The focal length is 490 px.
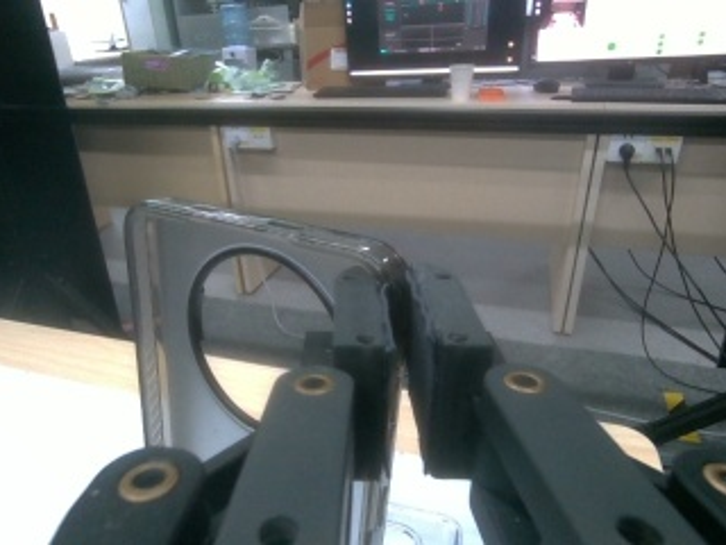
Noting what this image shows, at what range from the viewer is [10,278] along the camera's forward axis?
150.5cm

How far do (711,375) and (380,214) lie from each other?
1.109m

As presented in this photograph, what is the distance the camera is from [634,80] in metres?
1.566

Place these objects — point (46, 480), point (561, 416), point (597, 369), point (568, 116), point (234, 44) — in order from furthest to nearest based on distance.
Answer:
point (234, 44) > point (597, 369) > point (568, 116) > point (46, 480) > point (561, 416)

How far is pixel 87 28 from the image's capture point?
2.526 metres

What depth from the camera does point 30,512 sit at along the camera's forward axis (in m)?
0.350

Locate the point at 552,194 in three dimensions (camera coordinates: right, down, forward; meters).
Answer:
(0.562, -0.233, 1.479)

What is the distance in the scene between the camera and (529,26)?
5.214 ft

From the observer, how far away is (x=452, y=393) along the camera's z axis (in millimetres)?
78

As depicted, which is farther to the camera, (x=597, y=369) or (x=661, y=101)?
(x=597, y=369)

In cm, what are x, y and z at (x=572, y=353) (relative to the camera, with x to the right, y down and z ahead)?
(67.4, 25.9, 159.9)

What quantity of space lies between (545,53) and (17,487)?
1.744m

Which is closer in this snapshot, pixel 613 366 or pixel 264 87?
pixel 613 366

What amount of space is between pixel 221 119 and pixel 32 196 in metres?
0.674

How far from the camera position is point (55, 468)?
1.266 ft

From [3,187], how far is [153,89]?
71.1cm

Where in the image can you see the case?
(209, 330)

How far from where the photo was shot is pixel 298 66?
2.113m
